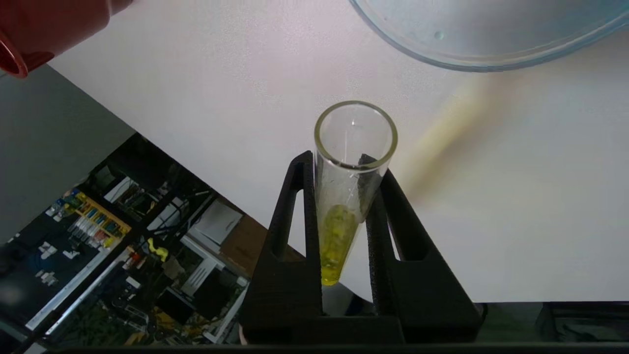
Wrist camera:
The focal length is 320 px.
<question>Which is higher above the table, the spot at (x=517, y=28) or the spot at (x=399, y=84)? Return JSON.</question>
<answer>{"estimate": "spot at (x=517, y=28)"}</answer>
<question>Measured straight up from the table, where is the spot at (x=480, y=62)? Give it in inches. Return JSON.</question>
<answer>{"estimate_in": 1.5}</answer>
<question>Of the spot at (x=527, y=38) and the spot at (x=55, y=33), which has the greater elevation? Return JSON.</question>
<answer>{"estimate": "spot at (x=55, y=33)"}</answer>
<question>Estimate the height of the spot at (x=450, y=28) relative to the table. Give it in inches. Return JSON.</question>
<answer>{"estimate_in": 1.0}</answer>
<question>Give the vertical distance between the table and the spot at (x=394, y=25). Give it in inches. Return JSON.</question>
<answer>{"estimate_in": 1.4}</answer>
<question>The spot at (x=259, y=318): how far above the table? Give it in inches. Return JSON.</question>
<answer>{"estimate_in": 5.2}</answer>
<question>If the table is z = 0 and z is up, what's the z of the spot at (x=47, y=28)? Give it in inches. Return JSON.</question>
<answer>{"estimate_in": 2.6}</answer>
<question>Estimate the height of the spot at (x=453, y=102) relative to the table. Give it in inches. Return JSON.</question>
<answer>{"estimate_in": 0.0}</answer>
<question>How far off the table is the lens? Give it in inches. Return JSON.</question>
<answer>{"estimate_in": 5.4}</answer>
